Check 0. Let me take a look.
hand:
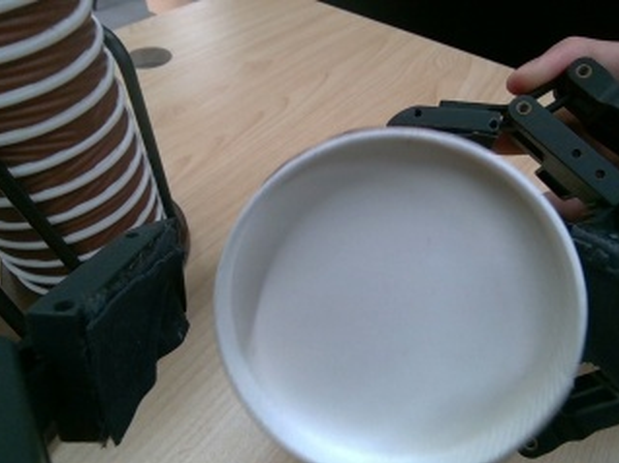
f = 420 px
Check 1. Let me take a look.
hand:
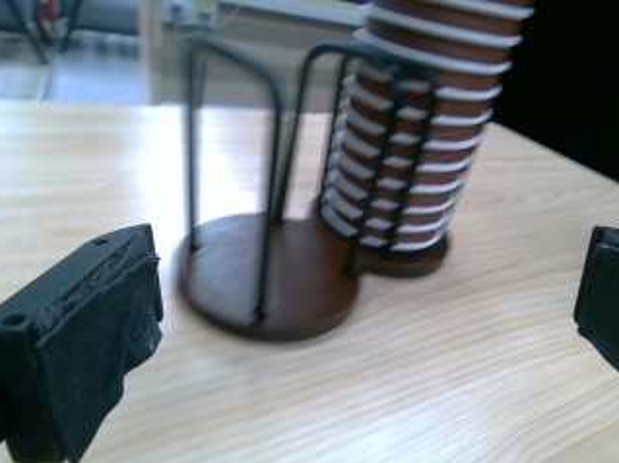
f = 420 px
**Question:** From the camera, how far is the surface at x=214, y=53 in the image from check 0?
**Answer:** 46.1 centimetres, roughly.

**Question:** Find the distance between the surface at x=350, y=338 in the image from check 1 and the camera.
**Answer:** It's about 22.2 centimetres away.

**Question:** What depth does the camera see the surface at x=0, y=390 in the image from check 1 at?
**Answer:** Depth: 5.7 centimetres.

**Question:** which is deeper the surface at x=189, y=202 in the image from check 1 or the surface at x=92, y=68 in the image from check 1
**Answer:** The surface at x=92, y=68 in the image from check 1 is more distant.

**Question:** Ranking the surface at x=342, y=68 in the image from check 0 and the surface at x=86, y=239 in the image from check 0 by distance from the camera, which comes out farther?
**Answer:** Looks like the surface at x=342, y=68 in the image from check 0.

